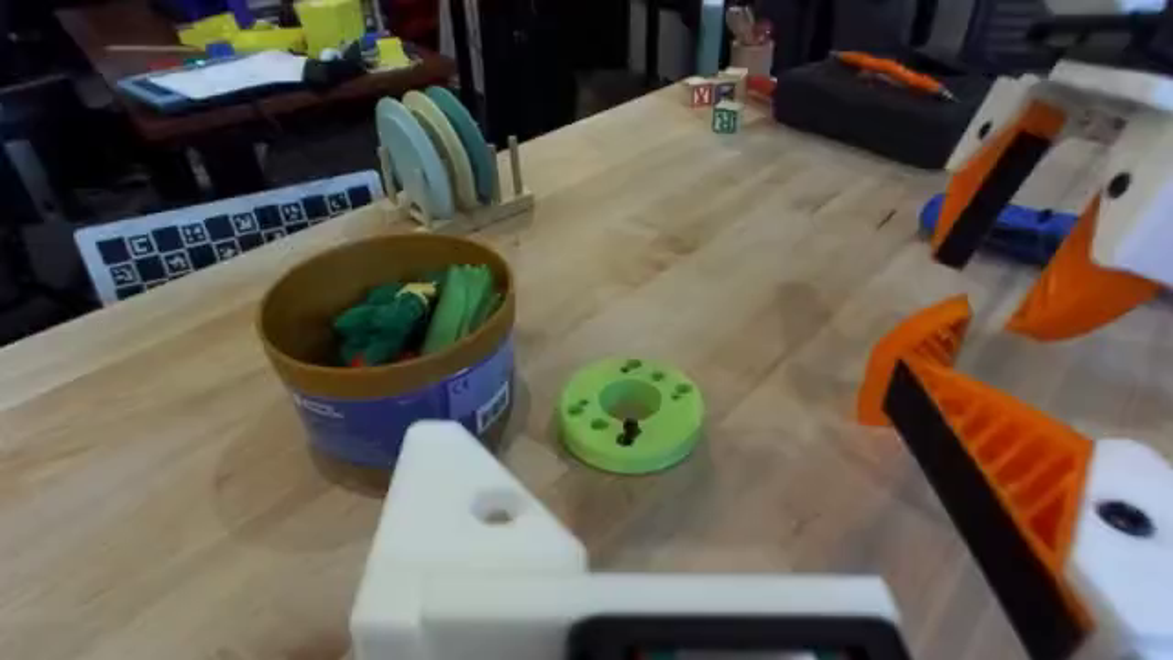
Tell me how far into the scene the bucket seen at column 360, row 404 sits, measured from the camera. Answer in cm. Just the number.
31.3
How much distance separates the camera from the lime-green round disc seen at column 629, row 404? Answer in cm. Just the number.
42.3
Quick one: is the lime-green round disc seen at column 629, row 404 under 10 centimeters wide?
yes
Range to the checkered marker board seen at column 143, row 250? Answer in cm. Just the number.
141.6
